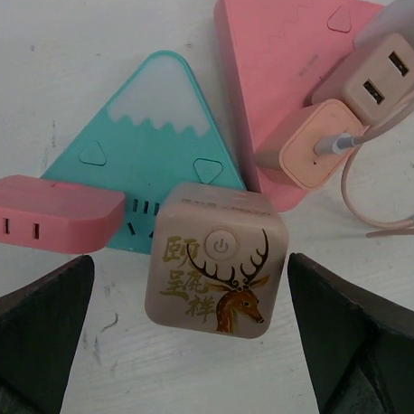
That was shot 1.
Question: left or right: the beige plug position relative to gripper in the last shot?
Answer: right

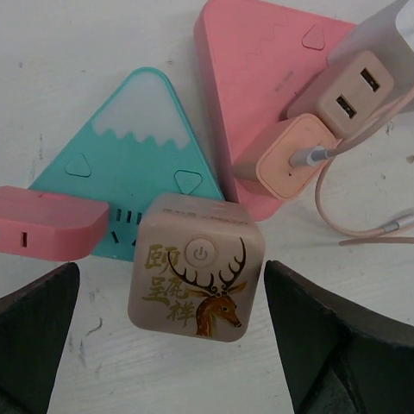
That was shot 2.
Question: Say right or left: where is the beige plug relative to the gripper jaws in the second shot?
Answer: right

